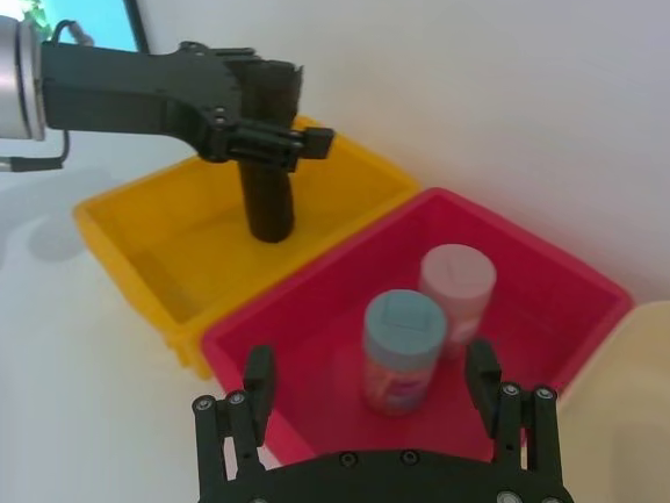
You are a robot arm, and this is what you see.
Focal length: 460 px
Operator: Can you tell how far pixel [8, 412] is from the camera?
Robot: roughly 0.34 m
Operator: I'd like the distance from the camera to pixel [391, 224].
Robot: roughly 0.38 m
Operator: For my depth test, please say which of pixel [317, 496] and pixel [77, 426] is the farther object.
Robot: pixel [77, 426]
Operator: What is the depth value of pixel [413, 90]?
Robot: roughly 0.41 m
